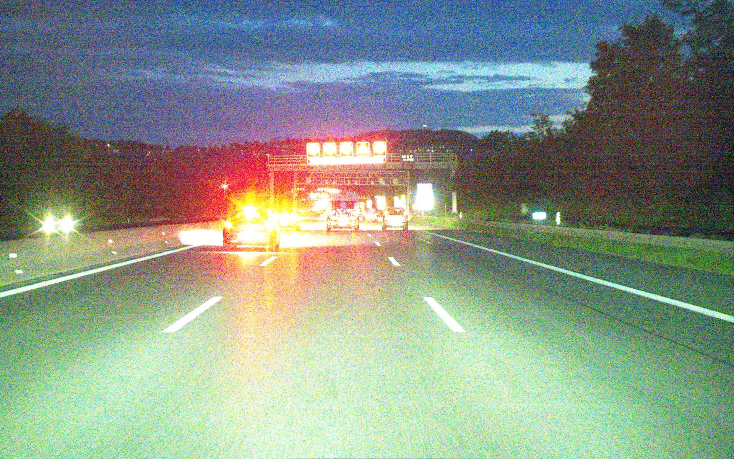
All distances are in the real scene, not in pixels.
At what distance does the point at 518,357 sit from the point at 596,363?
0.82 m

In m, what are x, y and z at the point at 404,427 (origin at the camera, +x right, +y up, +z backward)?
(0.28, -1.40, -9.11)

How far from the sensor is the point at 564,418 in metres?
9.61

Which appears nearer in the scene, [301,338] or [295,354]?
[295,354]

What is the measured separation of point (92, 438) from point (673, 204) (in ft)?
157

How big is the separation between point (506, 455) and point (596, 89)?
58.4m

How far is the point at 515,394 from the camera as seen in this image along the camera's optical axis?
10.6 m

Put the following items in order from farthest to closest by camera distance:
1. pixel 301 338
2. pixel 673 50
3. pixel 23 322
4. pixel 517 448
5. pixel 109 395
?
pixel 673 50 > pixel 23 322 > pixel 301 338 > pixel 109 395 > pixel 517 448

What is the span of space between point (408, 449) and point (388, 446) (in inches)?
6.7

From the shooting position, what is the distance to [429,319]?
17.5 meters

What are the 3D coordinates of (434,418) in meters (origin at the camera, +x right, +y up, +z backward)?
(0.50, -1.38, -9.44)

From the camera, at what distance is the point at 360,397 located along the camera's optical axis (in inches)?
412

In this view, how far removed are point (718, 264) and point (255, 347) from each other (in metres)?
21.4

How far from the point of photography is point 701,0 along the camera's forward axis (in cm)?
5682

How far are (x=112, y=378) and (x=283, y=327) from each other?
5.06 metres

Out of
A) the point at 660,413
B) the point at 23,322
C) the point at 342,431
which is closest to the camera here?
the point at 342,431

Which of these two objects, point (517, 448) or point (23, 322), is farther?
point (23, 322)

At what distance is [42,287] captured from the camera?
75.6 feet

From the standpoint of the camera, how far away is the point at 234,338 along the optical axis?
14.9 meters

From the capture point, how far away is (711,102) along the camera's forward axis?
4873 cm

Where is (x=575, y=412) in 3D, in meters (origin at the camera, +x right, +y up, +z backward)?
(1.59, -1.40, -9.86)

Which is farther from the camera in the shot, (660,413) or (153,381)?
(153,381)

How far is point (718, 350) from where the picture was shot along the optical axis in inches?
558
